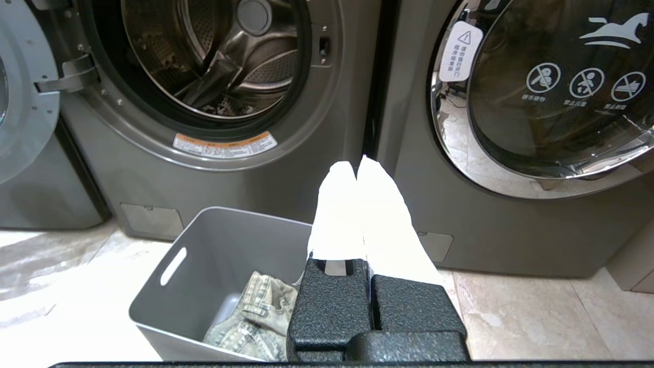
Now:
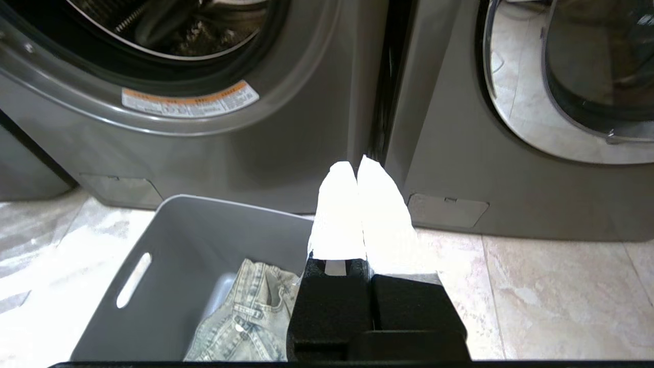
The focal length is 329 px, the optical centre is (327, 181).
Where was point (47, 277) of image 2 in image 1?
[73, 292]
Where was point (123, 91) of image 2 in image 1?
[177, 135]
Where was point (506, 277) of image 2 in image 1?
[473, 305]
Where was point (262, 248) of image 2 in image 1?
[272, 261]
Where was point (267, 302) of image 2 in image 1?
[272, 304]
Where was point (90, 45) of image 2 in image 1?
[159, 103]
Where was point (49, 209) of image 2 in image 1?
[80, 238]
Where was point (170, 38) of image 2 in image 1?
[206, 107]
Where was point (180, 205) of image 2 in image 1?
[213, 215]
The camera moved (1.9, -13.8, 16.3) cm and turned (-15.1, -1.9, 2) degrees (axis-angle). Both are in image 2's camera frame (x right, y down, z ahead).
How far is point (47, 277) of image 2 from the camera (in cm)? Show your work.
Match in image 1: (73, 292)
Lens distortion: small
Corrected for the turn = (73, 292) rotated by (15.1, 1.9, -2) degrees = (105, 208)
Disparity in y = 208 − 277 = -69 px
Pixels from centre = 208 − 181 = 27 px
Depth = (focal length × move down − pixels from centre × move ahead) / disparity = (329 × (-13.8) − 27 × 16.3) / (-69) = (-4540.2 − 440.1) / (-69) = -4980.3 / (-69) = 72.2 cm
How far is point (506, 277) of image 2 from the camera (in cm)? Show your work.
Match in image 1: (473, 305)
Lens distortion: small
Corrected for the turn = (473, 305) rotated by (15.1, 1.9, -2) degrees = (480, 209)
Disparity in y = 209 − 277 = -68 px
Pixels from centre = 209 − 181 = 28 px
Depth = (focal length × move down − pixels from centre × move ahead) / disparity = (329 × (-13.8) − 28 × 16.3) / (-68) = (-4540.2 − 456.4) / (-68) = -4996.6 / (-68) = 73.5 cm
